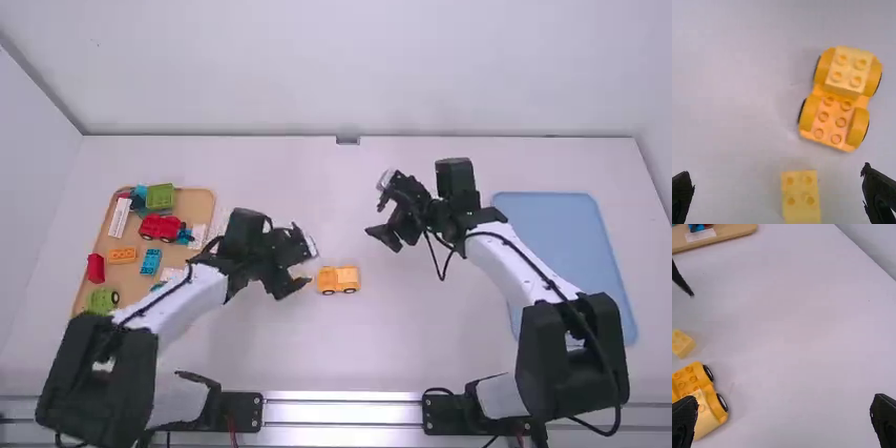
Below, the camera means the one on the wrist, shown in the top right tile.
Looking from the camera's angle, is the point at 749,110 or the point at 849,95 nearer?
the point at 849,95

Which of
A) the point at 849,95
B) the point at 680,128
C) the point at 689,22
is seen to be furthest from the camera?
the point at 689,22

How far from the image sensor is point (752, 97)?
20.4 centimetres

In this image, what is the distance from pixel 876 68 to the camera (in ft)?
0.526

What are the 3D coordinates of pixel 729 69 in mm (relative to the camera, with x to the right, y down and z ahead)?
(-66, -51, 216)

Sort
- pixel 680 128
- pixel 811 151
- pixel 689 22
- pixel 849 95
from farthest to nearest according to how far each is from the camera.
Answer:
1. pixel 689 22
2. pixel 680 128
3. pixel 811 151
4. pixel 849 95

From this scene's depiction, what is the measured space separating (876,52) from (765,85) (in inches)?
4.91

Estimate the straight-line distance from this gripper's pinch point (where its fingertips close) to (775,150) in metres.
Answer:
0.093

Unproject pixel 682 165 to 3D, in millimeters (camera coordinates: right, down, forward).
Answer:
(-113, 59, 195)

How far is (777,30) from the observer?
22.1cm

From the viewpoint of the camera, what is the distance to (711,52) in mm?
225

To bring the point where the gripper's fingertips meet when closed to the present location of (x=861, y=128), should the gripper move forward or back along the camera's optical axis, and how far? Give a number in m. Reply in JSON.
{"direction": "forward", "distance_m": 0.058}

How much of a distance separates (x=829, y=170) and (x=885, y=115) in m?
0.078

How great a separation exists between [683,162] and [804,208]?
0.139m

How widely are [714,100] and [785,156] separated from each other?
0.104 m

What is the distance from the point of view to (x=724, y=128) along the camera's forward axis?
19.9cm

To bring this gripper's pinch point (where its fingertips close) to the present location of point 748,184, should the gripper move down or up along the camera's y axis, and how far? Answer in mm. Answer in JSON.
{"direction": "down", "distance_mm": 38}

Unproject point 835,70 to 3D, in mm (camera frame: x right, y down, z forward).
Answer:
(44, -36, 157)

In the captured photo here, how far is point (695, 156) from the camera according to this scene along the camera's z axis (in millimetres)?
196

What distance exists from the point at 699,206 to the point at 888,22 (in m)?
0.283

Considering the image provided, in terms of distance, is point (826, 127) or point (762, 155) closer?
point (826, 127)

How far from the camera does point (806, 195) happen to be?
152 millimetres

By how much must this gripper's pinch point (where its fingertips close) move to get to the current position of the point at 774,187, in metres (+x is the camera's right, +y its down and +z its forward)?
(-0.006, 0.040, 0.084)

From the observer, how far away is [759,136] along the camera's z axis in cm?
19.3

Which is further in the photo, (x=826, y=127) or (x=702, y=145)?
(x=702, y=145)

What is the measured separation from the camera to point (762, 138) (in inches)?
7.54

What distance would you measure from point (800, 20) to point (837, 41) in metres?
0.053
